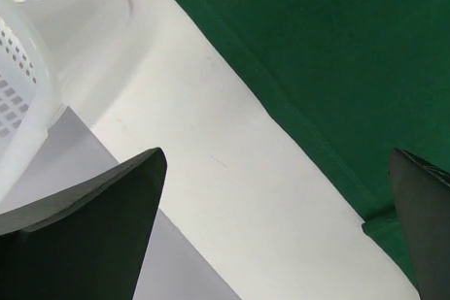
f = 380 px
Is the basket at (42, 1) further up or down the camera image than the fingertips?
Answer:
Up.
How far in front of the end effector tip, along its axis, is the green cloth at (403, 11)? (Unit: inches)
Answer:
~3.6 inches.
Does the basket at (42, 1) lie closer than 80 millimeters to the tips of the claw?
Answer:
No.
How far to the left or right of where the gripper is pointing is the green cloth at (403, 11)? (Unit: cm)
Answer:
6.9 centimeters to the right.
